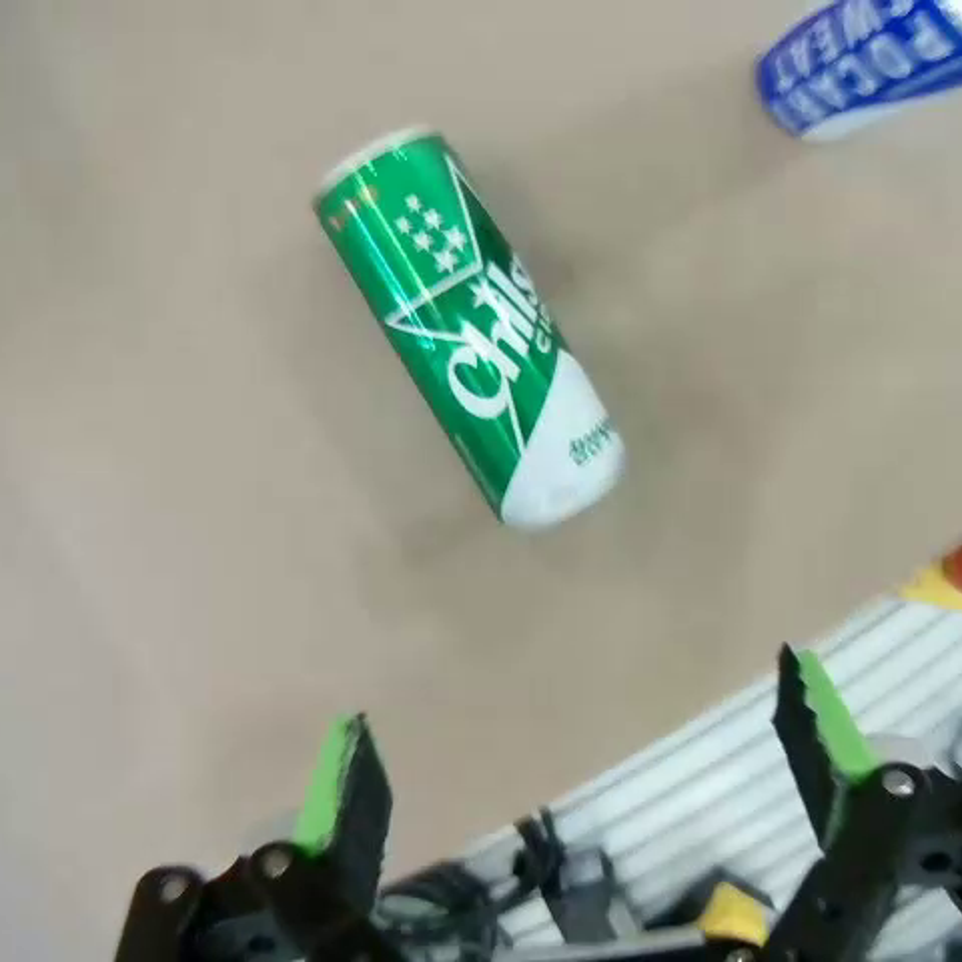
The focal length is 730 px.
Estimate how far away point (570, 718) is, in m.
0.306
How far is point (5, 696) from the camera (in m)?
0.283
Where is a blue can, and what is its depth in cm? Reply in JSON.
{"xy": [900, 45], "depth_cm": 16.5}
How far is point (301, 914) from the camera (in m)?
0.084
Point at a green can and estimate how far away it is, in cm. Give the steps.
Pixel: (469, 361)
Edges: (362, 151), (582, 510)
Size in the image = sqrt((582 - 362)^2 + (510 - 151)^2) = 421 px
True size ≈ 13.7 cm
Distance from the camera = focal length * true size / size in the image = 730 * 13.7 / 421 = 23.8 cm
